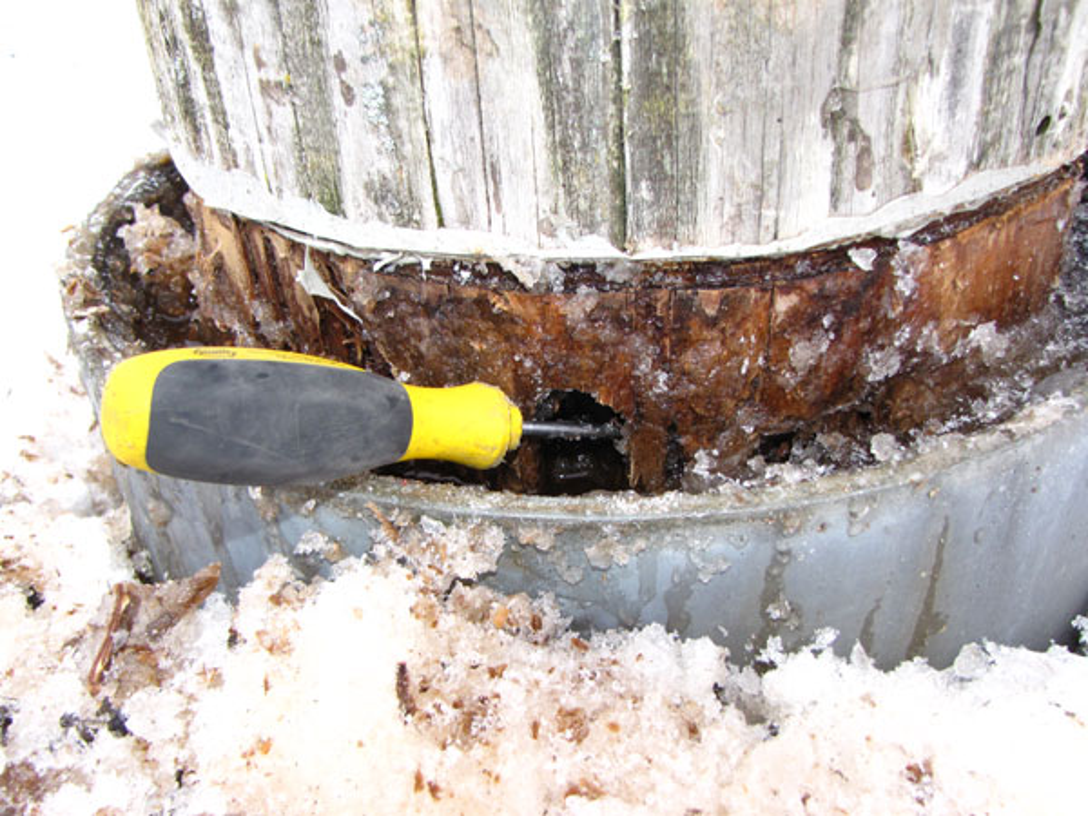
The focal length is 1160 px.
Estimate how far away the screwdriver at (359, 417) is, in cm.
29.8
